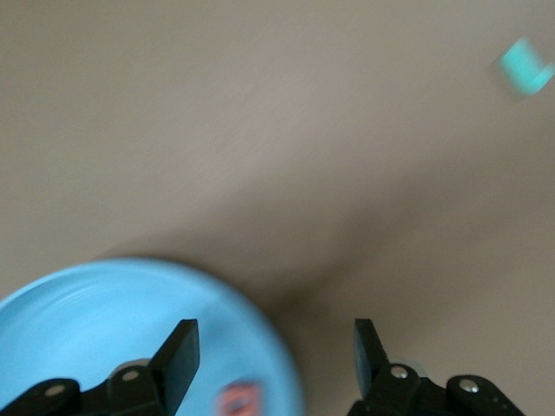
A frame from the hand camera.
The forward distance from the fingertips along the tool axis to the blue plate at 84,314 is 4.9 centimetres.
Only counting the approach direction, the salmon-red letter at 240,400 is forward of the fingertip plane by 5.0 centimetres.
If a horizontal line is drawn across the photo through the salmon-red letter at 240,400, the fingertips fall above it.
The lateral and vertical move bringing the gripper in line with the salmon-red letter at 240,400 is 2.6 centimetres to the left and 6.8 centimetres down.
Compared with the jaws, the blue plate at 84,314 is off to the left.
